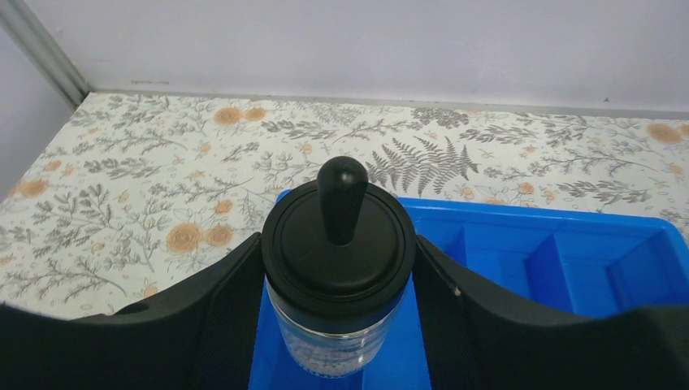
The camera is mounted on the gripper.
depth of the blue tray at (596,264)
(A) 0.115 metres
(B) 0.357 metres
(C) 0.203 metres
(B)
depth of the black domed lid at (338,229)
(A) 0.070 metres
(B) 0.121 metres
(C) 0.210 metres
(B)
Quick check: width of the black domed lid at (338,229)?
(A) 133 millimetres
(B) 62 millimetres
(B)
